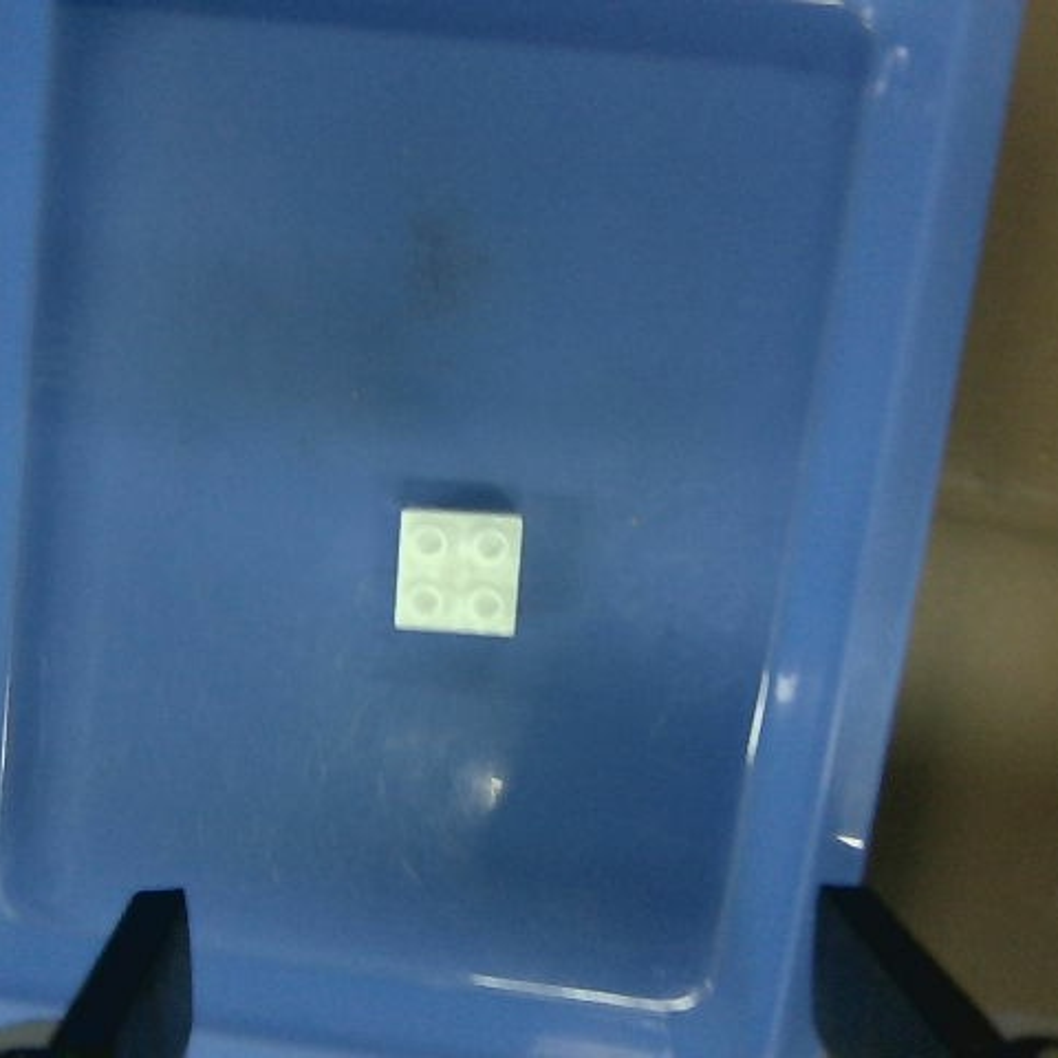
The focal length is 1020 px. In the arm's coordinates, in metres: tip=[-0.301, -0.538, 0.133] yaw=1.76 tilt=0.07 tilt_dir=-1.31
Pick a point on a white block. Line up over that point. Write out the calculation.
White block: at (457, 556)
Where the gripper would land: (503, 675)
Offset right in the picture ≈ -0.013 m
Offset up in the picture ≈ 0.038 m
Picture right, in the arm's axes = (cos(yaw), sin(yaw)) = (cos(1.76), sin(1.76)) = (-0.188, 0.982)
Picture up, in the arm's axes = (-sin(yaw), cos(yaw)) = (-0.982, -0.188)
Move = offset right × picture right + offset up × picture up = -0.013 × (-0.188, 0.982) + 0.038 × (-0.982, -0.188) = (-0.035, -0.020) m
Goal = tip + move = (-0.301, -0.538) + (-0.035, -0.020) = (-0.336, -0.558) m
Distance to move = √((-0.035)² + (-0.020)²) = 0.040 m
Lined up before the move (within 0.02 m)? 0.040 ≥ 0.02, so no
